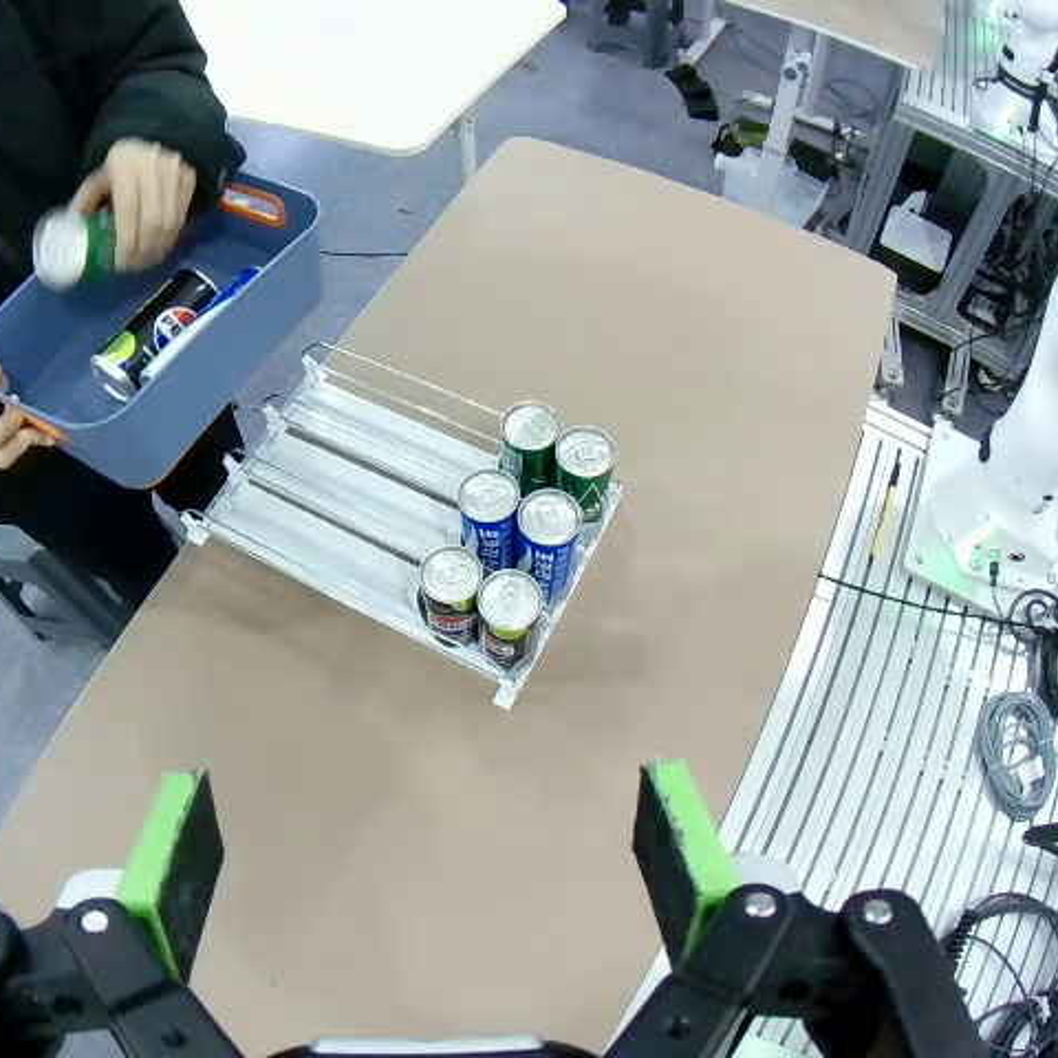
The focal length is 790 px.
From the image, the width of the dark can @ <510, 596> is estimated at 4.5 cm.
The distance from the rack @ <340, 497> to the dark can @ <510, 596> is 26.4 cm.
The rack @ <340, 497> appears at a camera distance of 81.7 cm.
